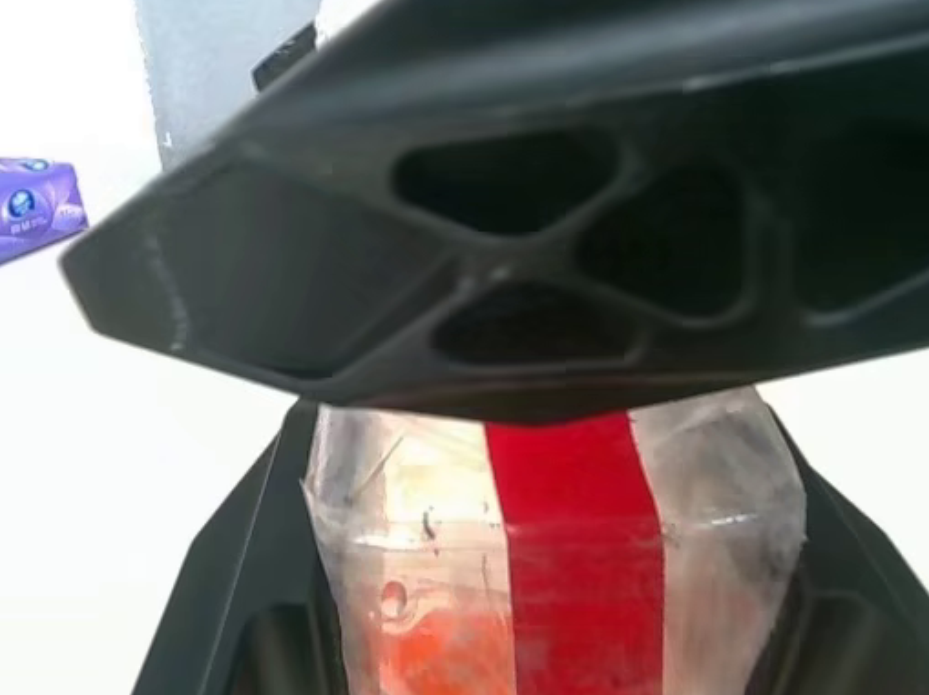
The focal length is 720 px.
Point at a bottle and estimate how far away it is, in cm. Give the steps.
Location: (557, 593)
Opposite edges: (333, 590), (793, 570)
Span in the image = sqrt((793 - 333)^2 + (590 - 570)^2) = 460 px
True span: about 3.9 cm
Depth = focal length * true span / span in the image = 720 * 3.9 / 460 = 6.1 cm
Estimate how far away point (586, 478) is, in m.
0.062
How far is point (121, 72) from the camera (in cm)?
72.6
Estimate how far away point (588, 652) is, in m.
0.062
